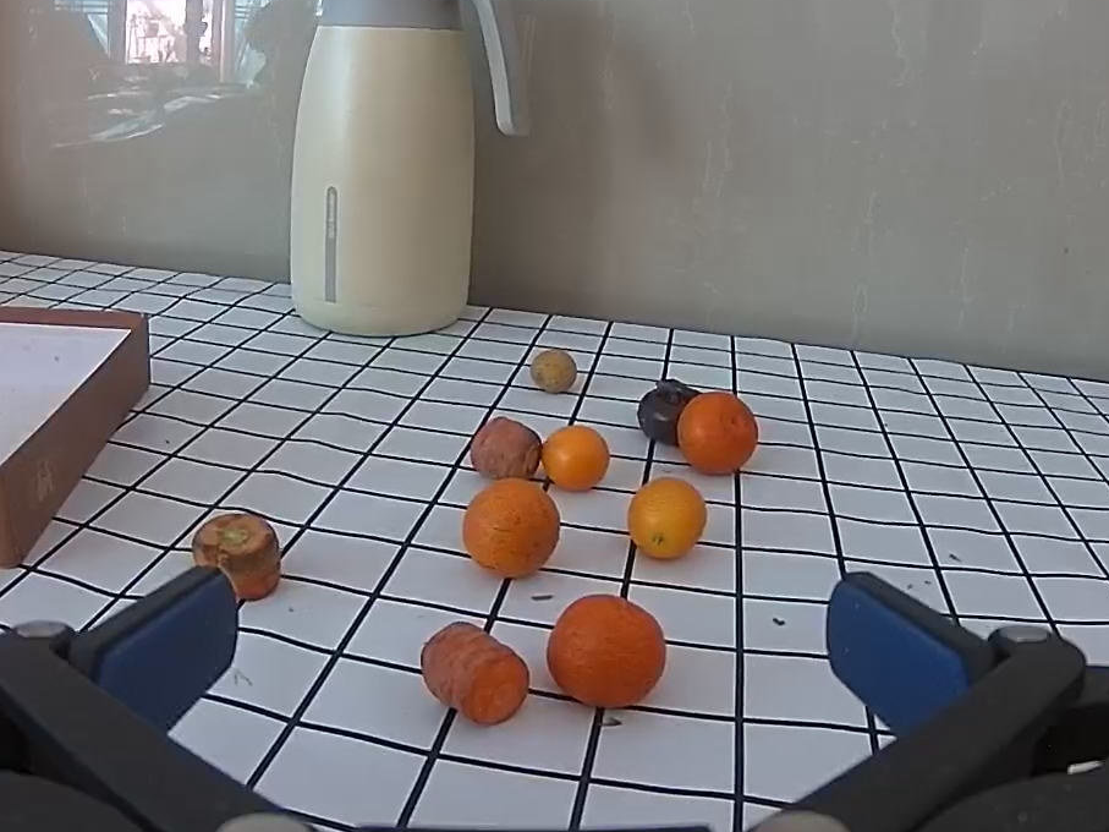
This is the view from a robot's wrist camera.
- What's the length of the vector from the dark fruit at (663, 406) to the small brown fruit at (506, 445) in inches?
- about 4.2in
- Width of the small orange at (663, 516) greater than 2in?
- no
